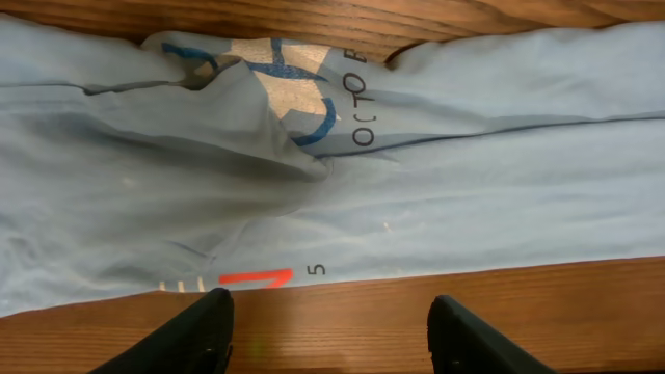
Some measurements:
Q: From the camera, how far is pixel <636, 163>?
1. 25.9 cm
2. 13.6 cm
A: 1. 25.9 cm
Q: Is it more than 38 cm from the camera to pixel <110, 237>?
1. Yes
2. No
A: 2. No
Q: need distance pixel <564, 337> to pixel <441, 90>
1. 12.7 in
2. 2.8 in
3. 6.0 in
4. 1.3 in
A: 1. 12.7 in
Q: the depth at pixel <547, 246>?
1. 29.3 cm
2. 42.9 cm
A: 1. 29.3 cm
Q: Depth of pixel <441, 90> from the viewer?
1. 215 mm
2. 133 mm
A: 1. 215 mm
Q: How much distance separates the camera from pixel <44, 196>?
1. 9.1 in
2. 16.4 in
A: 1. 9.1 in
